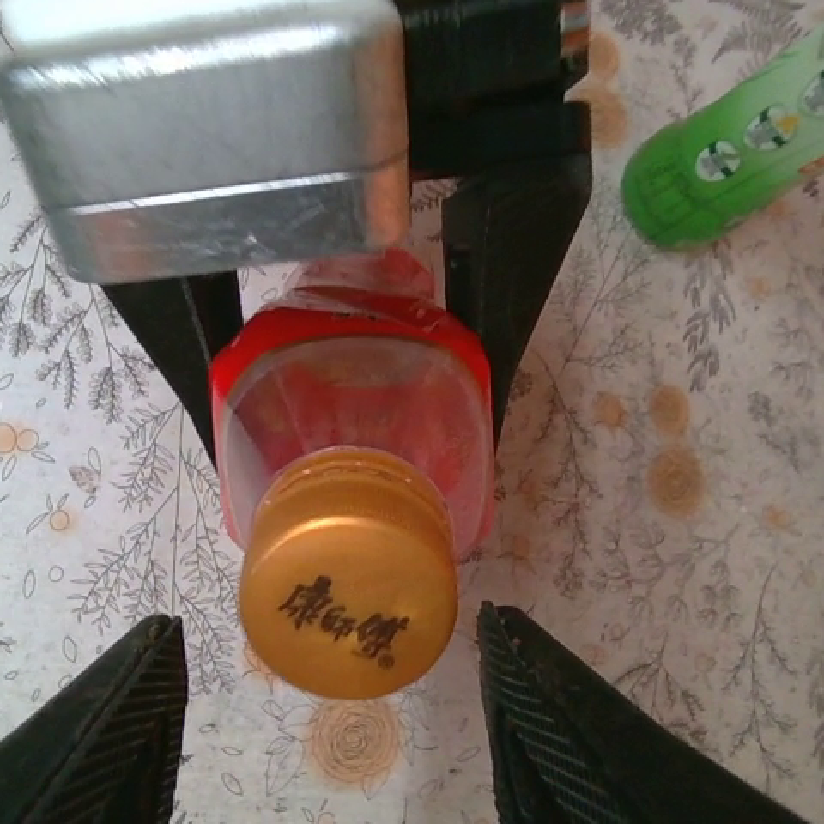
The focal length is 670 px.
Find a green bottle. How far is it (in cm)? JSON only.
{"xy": [790, 121], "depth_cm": 28.4}
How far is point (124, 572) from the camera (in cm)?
28.7
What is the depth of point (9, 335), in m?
0.29
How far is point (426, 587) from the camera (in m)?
0.09
